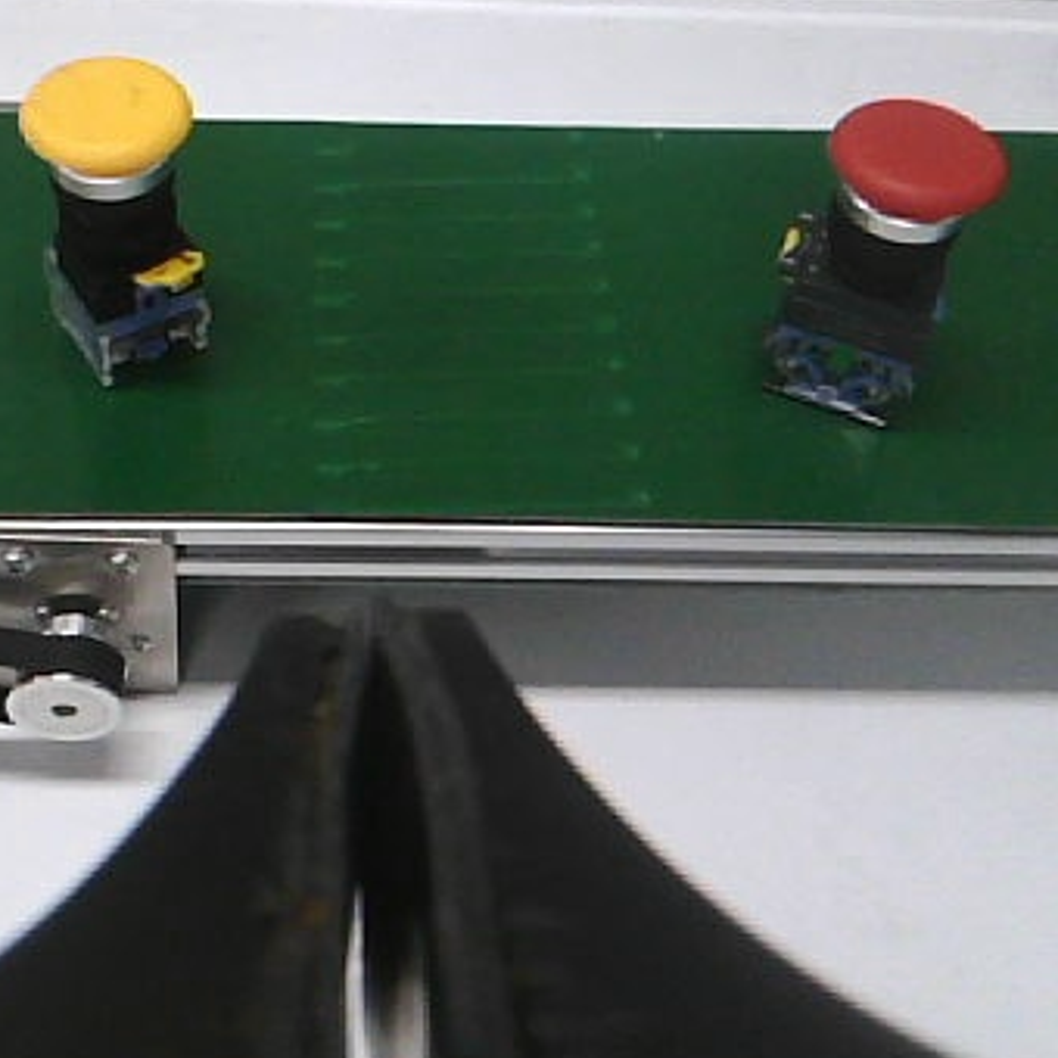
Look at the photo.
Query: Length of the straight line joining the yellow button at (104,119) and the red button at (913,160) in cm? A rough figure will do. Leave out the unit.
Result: 18
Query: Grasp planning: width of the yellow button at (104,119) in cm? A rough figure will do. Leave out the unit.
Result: 4
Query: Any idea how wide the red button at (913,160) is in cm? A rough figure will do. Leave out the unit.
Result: 4
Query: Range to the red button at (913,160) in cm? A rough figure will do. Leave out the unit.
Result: 35
